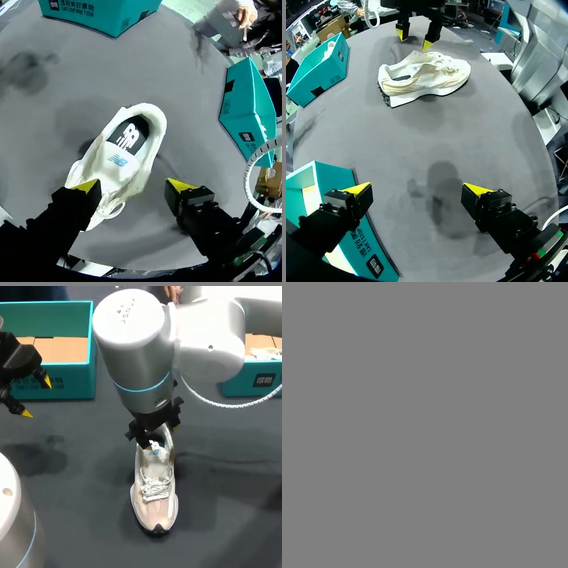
Tell me: the insole at [129, 135] or point [188, 170], which is nearer the camera?
Answer:
The insole at [129, 135].
From where the camera is, is point [172, 54] the more distant one compared to point [125, 36]?
Answer:
Yes.
camera to point [152, 66] distance pls
Give it in inches. Roughly is fine.
Answer:
11 inches.
What depth would a depth sensor at the camera report for point [138, 40] in inches? Roughly is fine.
Answer:
11 inches.
